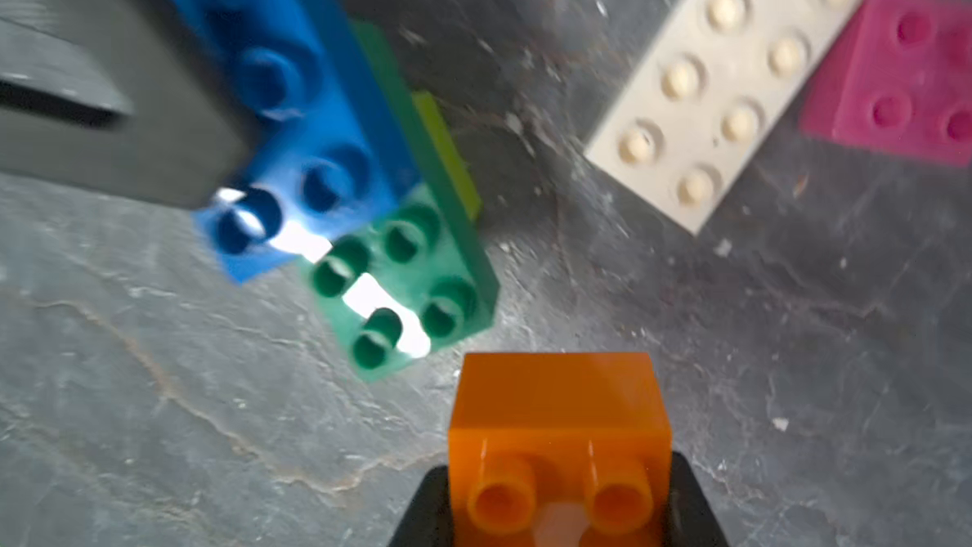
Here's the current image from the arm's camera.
<question>Which side of the white brick at [727, 60], left or right as the camera sees it, would you poke so that it slides closer to the orange brick at [560, 403]?</question>
<answer>right</answer>
<question>If they were matching objects, which would take up fewer pixels in this wrist-camera shot, the orange brick at [560, 403] or the white brick at [727, 60]?</question>
<answer>the white brick</answer>
<question>If the gripper needs to retreat from the square pink brick at [913, 75], does it go left or right from the camera's viewpoint?</question>
<answer>left</answer>
<question>Which side of the white brick at [727, 60], right or left from the camera's view, can a gripper come in from sideways with no risk of bumping the square pink brick at [913, 75]?</question>
<answer>left</answer>
<question>Which of the orange brick at [560, 403] or the white brick at [727, 60] would a ball rolled straight from the camera at constant speed hit first, if aimed at each in turn?</question>
<answer>the orange brick</answer>
<question>Suppose the image is rotated 180 degrees. Which of the orange brick at [560, 403] or the white brick at [727, 60] would end up nearer the bottom edge?</question>
<answer>the white brick</answer>
